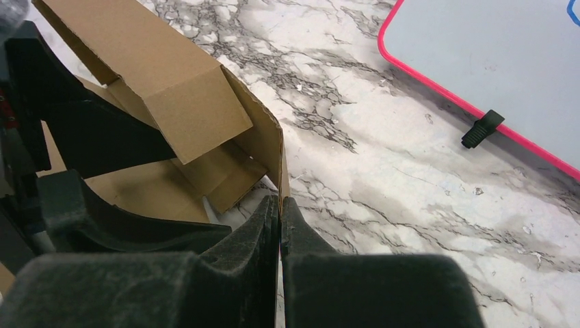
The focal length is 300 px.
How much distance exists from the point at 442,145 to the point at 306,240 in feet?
0.717

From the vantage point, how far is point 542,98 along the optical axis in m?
0.221

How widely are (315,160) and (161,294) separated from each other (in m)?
0.226

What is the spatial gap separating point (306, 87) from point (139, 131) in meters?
0.162

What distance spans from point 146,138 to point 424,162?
221 millimetres

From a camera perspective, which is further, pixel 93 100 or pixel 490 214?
pixel 490 214

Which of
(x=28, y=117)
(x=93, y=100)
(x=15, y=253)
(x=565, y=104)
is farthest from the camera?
(x=565, y=104)

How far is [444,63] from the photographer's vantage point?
0.845 feet

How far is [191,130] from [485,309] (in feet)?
0.706

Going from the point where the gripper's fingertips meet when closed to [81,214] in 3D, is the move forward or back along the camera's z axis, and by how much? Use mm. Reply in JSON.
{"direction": "back", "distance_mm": 63}

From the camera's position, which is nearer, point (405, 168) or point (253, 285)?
point (253, 285)

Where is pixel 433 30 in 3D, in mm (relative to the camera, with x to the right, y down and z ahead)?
(126, -120, 261)

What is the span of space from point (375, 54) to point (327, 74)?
0.207 feet

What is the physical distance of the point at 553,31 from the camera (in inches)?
8.47

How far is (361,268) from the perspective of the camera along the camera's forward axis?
0.106 feet

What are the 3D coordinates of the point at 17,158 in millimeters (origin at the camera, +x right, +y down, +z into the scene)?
(-119, -3, 128)

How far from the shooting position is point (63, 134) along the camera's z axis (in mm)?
177

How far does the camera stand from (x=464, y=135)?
0.242 m

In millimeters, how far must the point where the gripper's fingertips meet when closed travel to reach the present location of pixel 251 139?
72

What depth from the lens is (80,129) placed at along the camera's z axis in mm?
180

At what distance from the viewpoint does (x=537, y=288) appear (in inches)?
7.82

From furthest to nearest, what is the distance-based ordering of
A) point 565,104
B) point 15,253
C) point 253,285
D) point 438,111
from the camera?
point 438,111 > point 565,104 > point 15,253 > point 253,285

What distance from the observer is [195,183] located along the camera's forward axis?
0.796 feet

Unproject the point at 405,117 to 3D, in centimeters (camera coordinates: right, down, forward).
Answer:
(10.7, -4.5, 27.7)

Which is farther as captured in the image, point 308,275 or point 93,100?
point 93,100

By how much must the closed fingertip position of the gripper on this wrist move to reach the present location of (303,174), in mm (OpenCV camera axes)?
(15, -12, 98)

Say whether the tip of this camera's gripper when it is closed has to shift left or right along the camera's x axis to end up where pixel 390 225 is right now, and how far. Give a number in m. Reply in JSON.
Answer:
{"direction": "right", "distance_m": 0.080}
